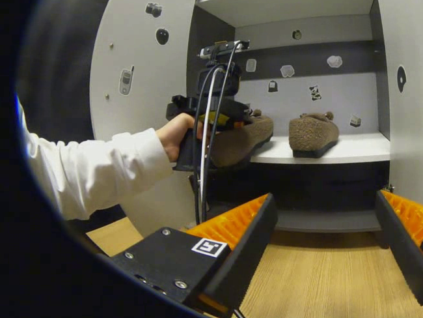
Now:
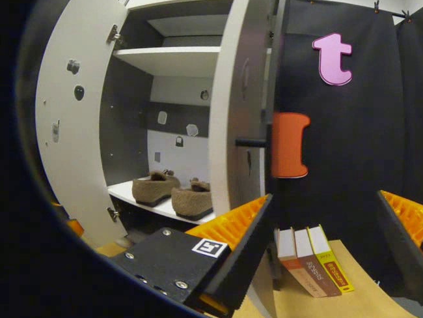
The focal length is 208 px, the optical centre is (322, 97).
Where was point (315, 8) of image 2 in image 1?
out of view
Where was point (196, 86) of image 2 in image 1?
[285, 28]
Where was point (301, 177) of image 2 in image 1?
hidden
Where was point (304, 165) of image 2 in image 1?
hidden
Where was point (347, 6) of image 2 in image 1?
out of view
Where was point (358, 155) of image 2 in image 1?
out of view
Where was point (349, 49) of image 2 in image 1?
out of view
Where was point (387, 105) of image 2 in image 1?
out of view
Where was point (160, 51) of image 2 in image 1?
out of view
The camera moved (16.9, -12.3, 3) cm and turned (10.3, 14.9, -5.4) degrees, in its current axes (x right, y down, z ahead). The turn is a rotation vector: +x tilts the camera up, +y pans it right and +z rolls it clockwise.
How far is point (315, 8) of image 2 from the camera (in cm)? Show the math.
Match in image 1: out of view, so can't triangulate
Depth ≈ 100.2 cm
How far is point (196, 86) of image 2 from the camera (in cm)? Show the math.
Match in image 1: (285, 28)
Lens distortion: too large to triangulate
Depth ≈ 64.1 cm
